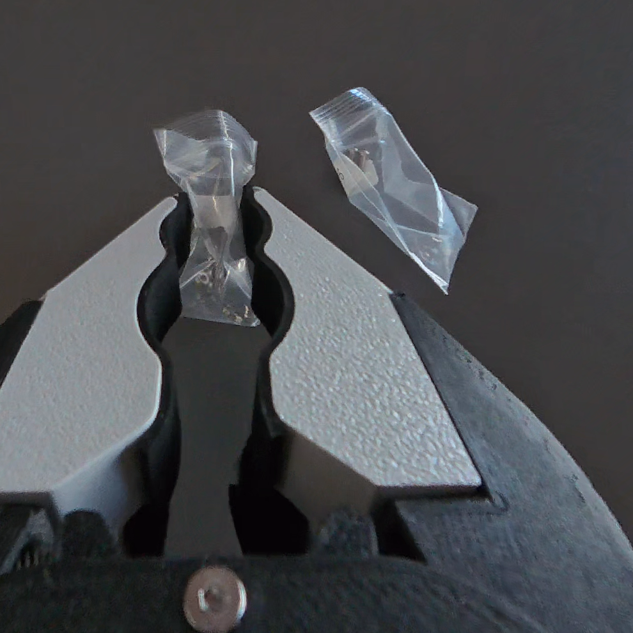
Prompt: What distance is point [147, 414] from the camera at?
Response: roughly 7.3 centimetres

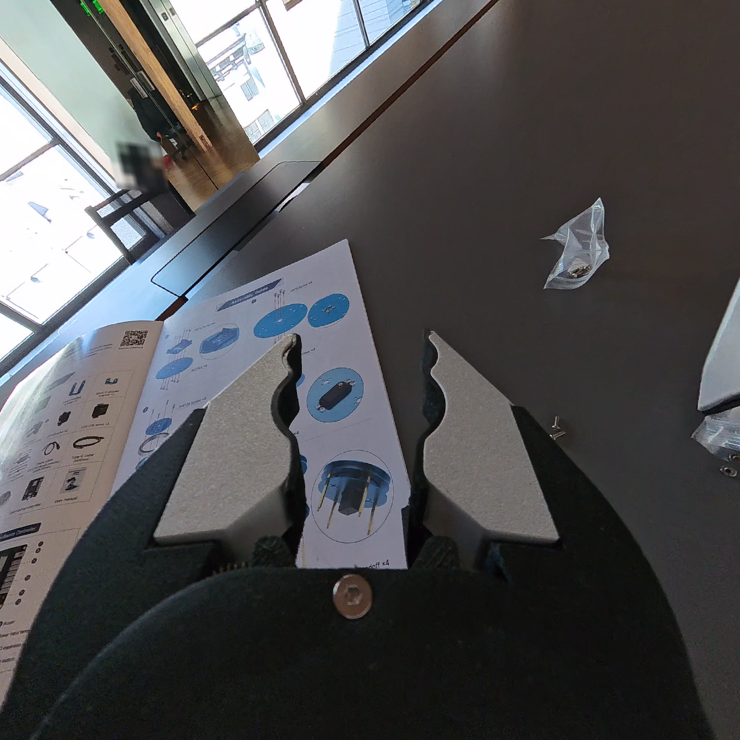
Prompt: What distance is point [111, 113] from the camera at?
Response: roughly 241.0 centimetres

